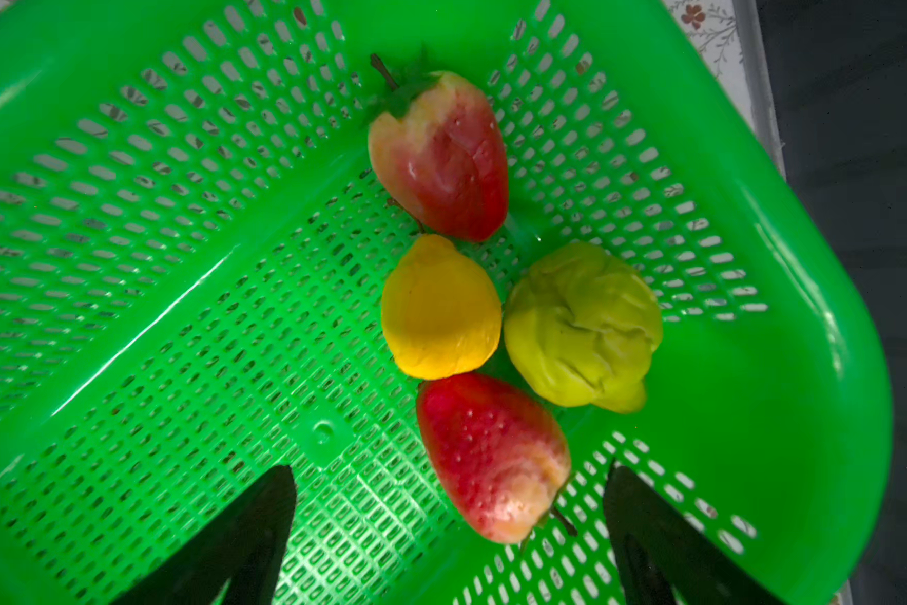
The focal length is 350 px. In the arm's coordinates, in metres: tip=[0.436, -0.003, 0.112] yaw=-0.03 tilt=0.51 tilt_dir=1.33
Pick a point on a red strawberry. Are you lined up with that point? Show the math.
Red strawberry: pixel (488, 457)
Where the gripper would land: (430, 407)
Gap right in the image ≈ 0.023 m
Gap up in the image ≈ -0.016 m
Image right, in the arm's axes = (cos(yaw), sin(yaw)) = (cos(-0.03), sin(-0.03)) = (1.000, -0.030)
Image up, in the arm's axes = (-sin(yaw), cos(yaw)) = (0.030, 1.000)
Move = gap right × image right + gap up × image up = 0.023 × (1.000, -0.030) + (-0.016) × (0.030, 1.000) = (0.023, -0.017) m
Goal = tip + move = (0.436, -0.003) + (0.023, -0.017) = (0.459, -0.020) m
Length of the move = √(0.023² + (-0.017)²) = 0.029 m
Lined up (within 0.02 m)? 0.029 ≥ 0.02, so no
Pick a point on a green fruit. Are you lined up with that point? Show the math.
Green fruit: pixel (583, 325)
Where the gripper would land: (430, 407)
Gap right in the image ≈ 0.058 m
Gap up in the image ≈ 0.038 m
Image right, in the arm's axes = (cos(yaw), sin(yaw)) = (cos(-0.03), sin(-0.03)) = (1.000, -0.030)
Image up, in the arm's axes = (-sin(yaw), cos(yaw)) = (0.030, 1.000)
Move = gap right × image right + gap up × image up = 0.058 × (1.000, -0.030) + 0.038 × (0.030, 1.000) = (0.059, 0.036) m
Goal = tip + move = (0.436, -0.003) + (0.059, 0.036) = (0.495, 0.033) m
Length of the move = √(0.059² + 0.036²) = 0.069 m
Lined up (within 0.02 m)? 0.069 ≥ 0.02, so no
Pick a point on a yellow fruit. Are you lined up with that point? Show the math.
Yellow fruit: pixel (440, 308)
Where the gripper would land: (430, 407)
Gap right in the image ≈ 0.002 m
Gap up in the image ≈ 0.044 m
Image right, in the arm's axes = (cos(yaw), sin(yaw)) = (cos(-0.03), sin(-0.03)) = (1.000, -0.030)
Image up, in the arm's axes = (-sin(yaw), cos(yaw)) = (0.030, 1.000)
Move = gap right × image right + gap up × image up = 0.002 × (1.000, -0.030) + 0.044 × (0.030, 1.000) = (0.003, 0.044) m
Goal = tip + move = (0.436, -0.003) + (0.003, 0.044) = (0.439, 0.041) m
Length of the move = √(0.003² + 0.044²) = 0.044 m
Lined up (within 0.02 m)? 0.044 ≥ 0.02, so no
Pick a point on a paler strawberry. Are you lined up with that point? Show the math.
Paler strawberry: pixel (440, 154)
Where the gripper would land: (430, 407)
Gap right in the image ≈ 0.003 m
Gap up in the image ≈ 0.103 m
Image right, in the arm's axes = (cos(yaw), sin(yaw)) = (cos(-0.03), sin(-0.03)) = (1.000, -0.030)
Image up, in the arm's axes = (-sin(yaw), cos(yaw)) = (0.030, 1.000)
Move = gap right × image right + gap up × image up = 0.003 × (1.000, -0.030) + 0.103 × (0.030, 1.000) = (0.006, 0.103) m
Goal = tip + move = (0.436, -0.003) + (0.006, 0.103) = (0.442, 0.100) m
Length of the move = √(0.006² + 0.103²) = 0.103 m
Lined up (within 0.02 m)? 0.103 ≥ 0.02, so no
